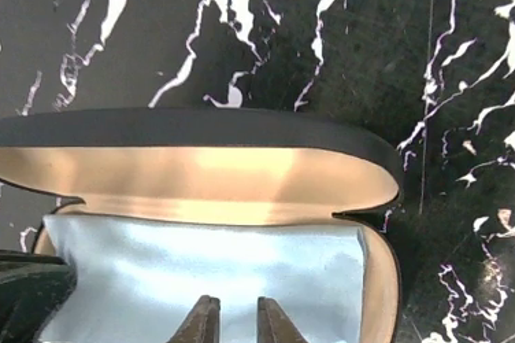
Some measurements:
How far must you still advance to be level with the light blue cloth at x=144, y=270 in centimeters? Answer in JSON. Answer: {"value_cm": 5.4}
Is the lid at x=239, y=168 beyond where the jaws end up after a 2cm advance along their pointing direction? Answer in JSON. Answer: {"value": true}
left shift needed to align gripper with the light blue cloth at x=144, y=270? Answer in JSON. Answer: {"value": true}
